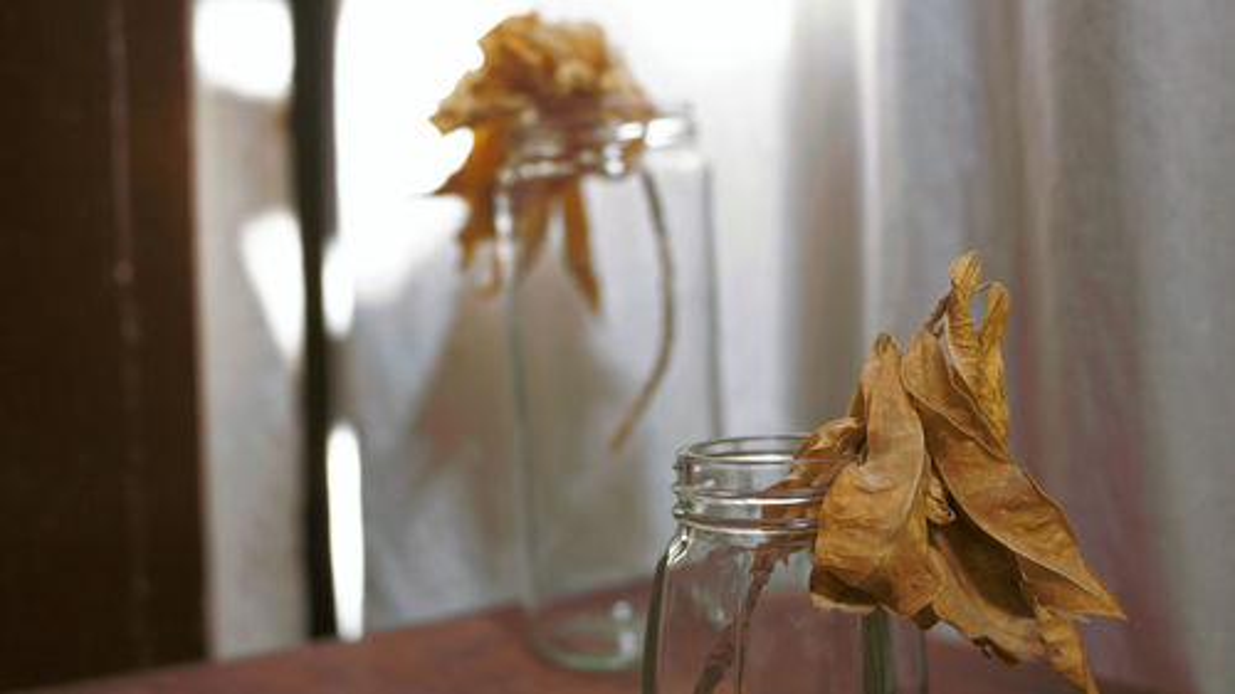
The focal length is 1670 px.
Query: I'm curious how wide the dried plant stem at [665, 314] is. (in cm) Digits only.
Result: 0.6
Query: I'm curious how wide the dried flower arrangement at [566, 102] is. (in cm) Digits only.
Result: 8.3
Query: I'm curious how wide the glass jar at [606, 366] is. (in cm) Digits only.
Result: 7.8
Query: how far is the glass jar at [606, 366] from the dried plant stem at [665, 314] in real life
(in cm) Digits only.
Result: 3.1
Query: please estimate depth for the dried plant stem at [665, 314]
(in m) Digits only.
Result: 0.634
